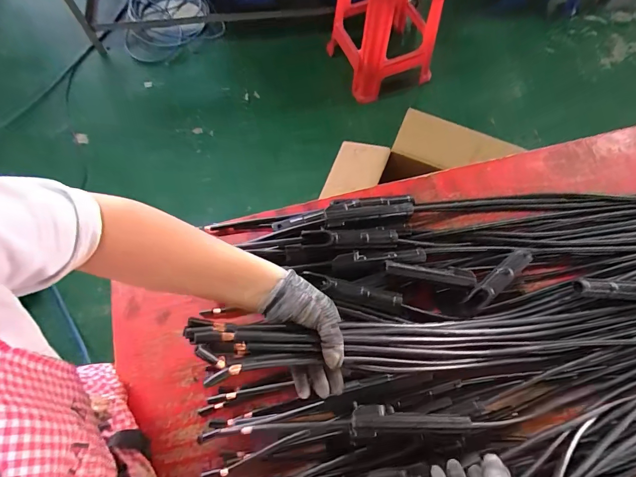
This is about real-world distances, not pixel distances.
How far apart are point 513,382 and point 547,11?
1.829 m

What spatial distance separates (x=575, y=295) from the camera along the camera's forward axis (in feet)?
1.886

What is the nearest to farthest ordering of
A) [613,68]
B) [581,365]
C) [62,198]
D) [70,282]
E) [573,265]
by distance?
[62,198], [581,365], [573,265], [70,282], [613,68]

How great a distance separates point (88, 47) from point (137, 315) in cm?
182.2

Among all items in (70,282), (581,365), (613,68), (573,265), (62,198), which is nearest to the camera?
(62,198)

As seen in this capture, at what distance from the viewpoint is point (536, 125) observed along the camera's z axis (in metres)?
1.516

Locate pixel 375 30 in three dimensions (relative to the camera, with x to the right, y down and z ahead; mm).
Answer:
(207, -742, 1273)

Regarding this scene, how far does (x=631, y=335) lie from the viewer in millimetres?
550

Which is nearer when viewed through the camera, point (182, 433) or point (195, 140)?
point (182, 433)

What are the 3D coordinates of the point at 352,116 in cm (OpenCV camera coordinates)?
(15.5, -53.4, 156.5)

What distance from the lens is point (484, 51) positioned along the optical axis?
1573 millimetres

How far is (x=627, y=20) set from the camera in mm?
1442

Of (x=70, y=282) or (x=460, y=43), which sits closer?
(x=70, y=282)

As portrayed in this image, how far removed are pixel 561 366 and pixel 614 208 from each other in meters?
0.317

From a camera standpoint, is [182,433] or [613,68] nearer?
[182,433]

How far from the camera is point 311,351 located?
387 mm

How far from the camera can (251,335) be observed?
0.365 metres

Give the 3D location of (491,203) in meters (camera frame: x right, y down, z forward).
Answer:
(0.320, -0.065, 0.641)

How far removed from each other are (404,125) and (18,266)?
3.215 ft

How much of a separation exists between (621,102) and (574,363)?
1.568 m

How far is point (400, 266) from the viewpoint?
53.8 centimetres

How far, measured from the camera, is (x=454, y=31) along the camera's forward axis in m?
1.560

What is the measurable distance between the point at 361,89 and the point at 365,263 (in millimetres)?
1114
